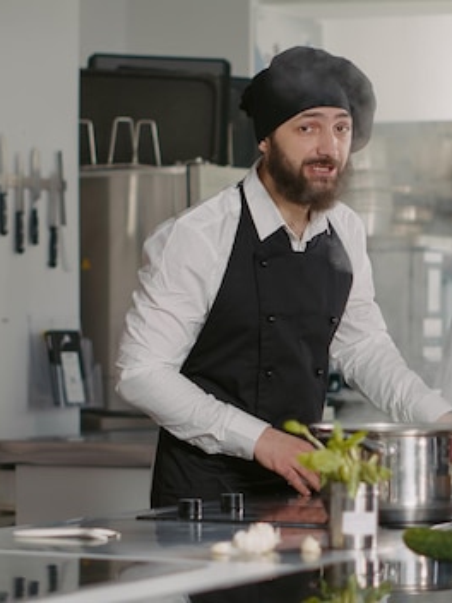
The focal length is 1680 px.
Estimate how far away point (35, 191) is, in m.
5.25
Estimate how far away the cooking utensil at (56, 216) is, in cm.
535.9
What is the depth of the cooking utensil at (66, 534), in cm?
253.9
